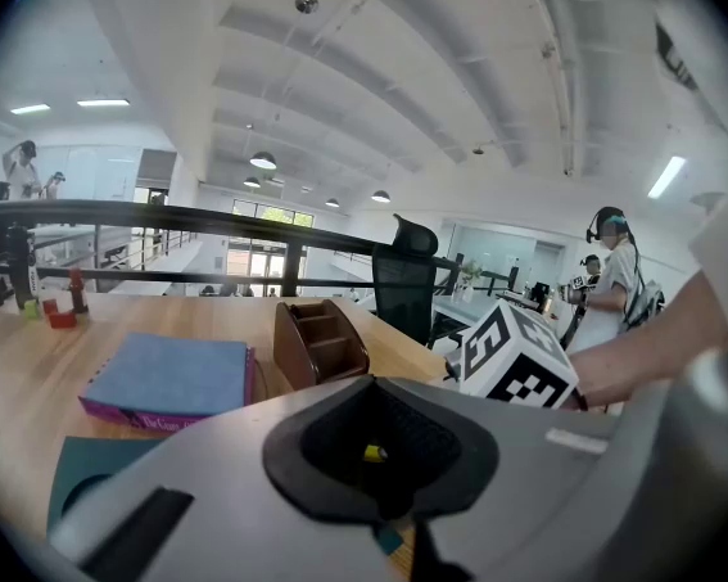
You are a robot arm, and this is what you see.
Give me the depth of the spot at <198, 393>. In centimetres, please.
Roughly 17.9 centimetres.
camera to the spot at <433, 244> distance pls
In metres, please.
Roughly 0.996 metres.
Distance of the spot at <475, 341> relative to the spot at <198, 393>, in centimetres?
Roughly 30.8 centimetres.
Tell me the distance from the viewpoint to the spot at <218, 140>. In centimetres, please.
Roughly 385.8 centimetres.
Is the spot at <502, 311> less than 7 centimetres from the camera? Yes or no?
No.
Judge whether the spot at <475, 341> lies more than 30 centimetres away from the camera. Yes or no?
No.
